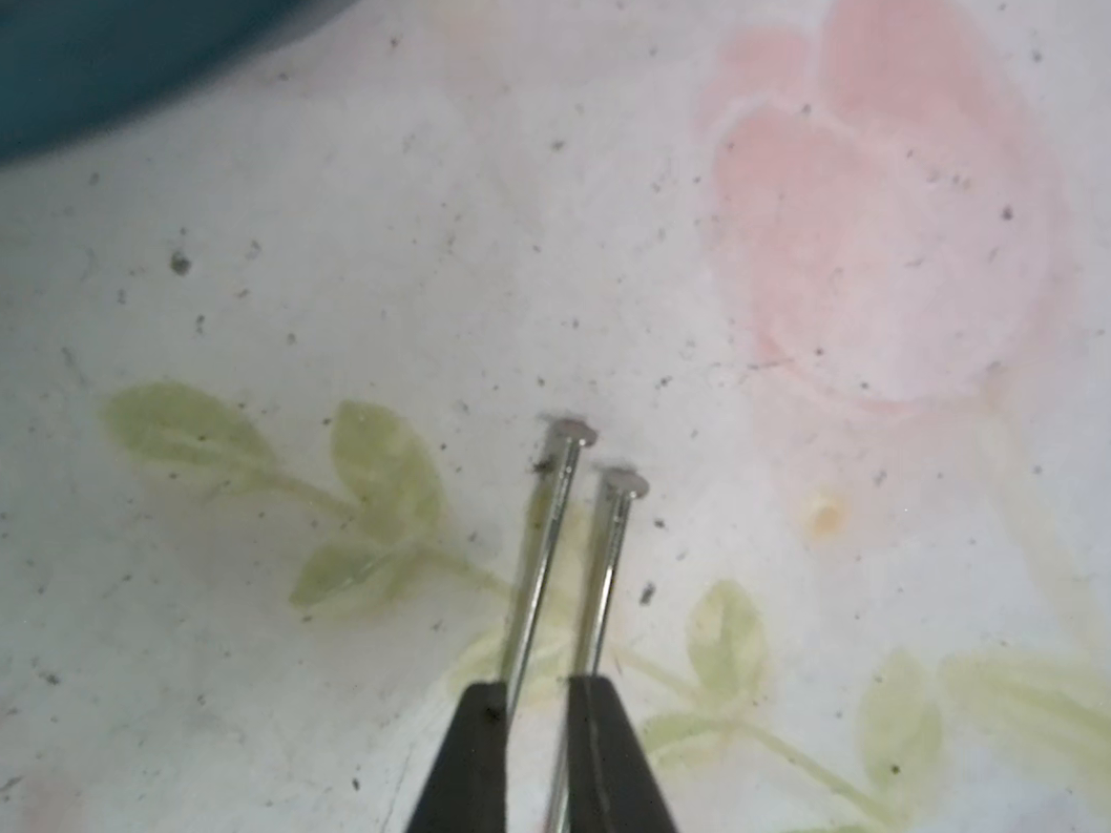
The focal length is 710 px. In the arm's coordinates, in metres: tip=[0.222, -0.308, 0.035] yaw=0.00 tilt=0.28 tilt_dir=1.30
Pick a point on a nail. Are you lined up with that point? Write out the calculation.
Nail: pixel (625, 487)
Spot straight below the gripper: (531, 616)
Gap right in the picture ≈ 0.014 m
Gap up in the picture ≈ 0.023 m
Picture right, in the arm's axes = (cos(yaw), sin(yaw)) = (cos(0.00), sin(0.00)) = (1.000, 0.000)
Picture up, in the arm's axes = (-sin(yaw), cos(yaw)) = (0.000, 1.000)
Move = gap right × picture right + gap up × picture up = 0.014 × (1.000, 0.000) + 0.023 × (0.000, 1.000) = (0.014, 0.023) m
New position = tip + move = (0.222, -0.308) + (0.014, 0.023) = (0.236, -0.285) m
Distance to move = √(0.014² + 0.023²) = 0.027 m
Lined up (within 0.02 m)? 0.027 ≥ 0.02, so no
